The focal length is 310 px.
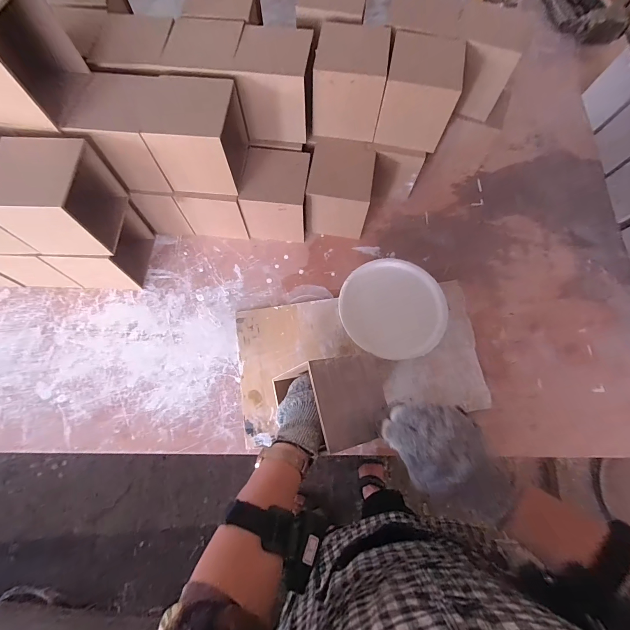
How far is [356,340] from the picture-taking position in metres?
0.504

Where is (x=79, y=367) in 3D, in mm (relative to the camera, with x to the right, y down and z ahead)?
(-394, 87, 526)

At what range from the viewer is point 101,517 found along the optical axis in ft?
3.552

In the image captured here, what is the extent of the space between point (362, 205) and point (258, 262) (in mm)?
219

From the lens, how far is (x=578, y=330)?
1.849 ft

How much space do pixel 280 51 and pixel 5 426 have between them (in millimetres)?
731

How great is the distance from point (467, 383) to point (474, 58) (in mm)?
524

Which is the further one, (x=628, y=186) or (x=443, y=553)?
(x=628, y=186)

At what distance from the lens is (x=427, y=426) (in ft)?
1.111

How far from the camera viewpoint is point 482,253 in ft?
2.015

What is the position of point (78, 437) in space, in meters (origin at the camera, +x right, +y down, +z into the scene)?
(-0.369, 0.191, 0.492)

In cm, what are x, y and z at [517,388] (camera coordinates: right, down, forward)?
(33.7, 12.2, 52.1)

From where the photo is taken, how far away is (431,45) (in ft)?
1.608

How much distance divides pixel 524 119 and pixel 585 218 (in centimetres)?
29.7

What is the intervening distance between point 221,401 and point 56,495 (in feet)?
3.483

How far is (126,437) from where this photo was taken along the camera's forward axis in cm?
49.3

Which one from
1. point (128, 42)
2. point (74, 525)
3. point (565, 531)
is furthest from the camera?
point (74, 525)

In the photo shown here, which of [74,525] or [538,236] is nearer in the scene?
[538,236]

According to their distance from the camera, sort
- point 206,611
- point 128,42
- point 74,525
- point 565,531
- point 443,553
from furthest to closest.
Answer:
point 74,525 → point 128,42 → point 443,553 → point 565,531 → point 206,611

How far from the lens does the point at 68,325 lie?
1.810 ft

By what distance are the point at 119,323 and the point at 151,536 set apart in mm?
901

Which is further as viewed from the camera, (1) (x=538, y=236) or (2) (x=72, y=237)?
(1) (x=538, y=236)

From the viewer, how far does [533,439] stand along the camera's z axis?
48.9cm
